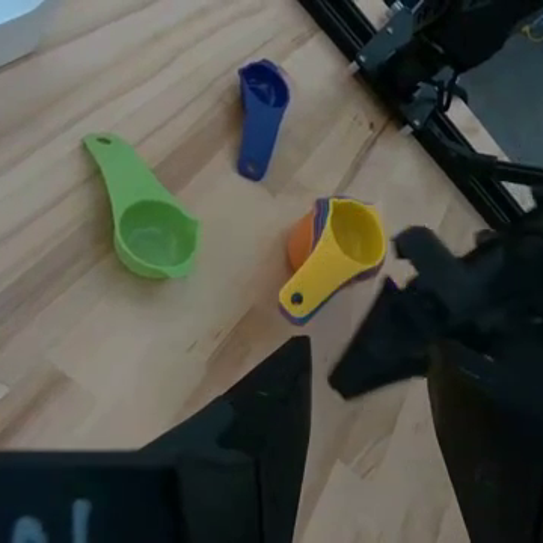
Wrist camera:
How far off is the yellow cup from the hand's fingertips?
Answer: It measures 30.5cm.
